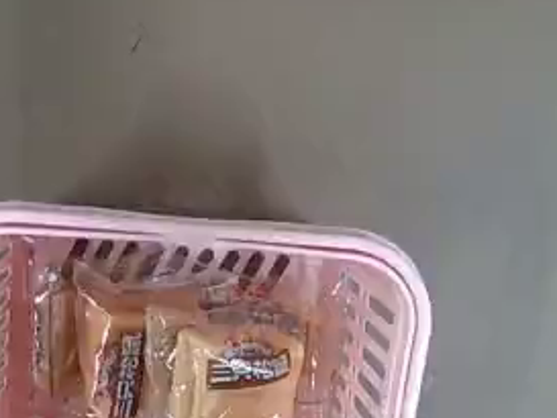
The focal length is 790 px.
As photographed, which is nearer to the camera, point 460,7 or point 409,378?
point 409,378

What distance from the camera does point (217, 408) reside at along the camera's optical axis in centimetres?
46.2

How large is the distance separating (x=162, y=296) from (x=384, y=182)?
0.597 feet

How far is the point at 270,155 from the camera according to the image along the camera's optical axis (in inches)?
22.31

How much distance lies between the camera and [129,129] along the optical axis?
551 millimetres

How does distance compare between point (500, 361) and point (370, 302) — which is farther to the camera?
point (500, 361)

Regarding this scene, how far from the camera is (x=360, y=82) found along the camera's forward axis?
56.7cm

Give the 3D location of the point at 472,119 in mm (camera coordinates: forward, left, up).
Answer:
(580, -130, 61)

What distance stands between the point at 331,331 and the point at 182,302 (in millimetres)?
125

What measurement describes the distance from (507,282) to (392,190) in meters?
0.11

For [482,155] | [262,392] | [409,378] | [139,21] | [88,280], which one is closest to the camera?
[409,378]

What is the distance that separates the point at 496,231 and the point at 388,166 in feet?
0.30

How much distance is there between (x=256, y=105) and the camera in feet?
1.84

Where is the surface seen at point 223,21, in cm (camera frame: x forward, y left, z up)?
(54.9, 3.9, 12.7)

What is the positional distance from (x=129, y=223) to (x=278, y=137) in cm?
18.4

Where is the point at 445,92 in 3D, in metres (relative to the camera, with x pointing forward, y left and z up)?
(0.575, -0.112, 0.078)

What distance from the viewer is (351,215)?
1.904ft

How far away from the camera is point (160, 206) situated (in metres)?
0.56

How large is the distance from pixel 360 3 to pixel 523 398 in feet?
1.03

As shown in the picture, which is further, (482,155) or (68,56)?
(482,155)

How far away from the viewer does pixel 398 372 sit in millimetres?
440

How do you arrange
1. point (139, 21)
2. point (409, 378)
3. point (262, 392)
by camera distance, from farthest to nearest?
point (139, 21), point (262, 392), point (409, 378)

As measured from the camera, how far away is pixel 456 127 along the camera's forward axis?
580mm
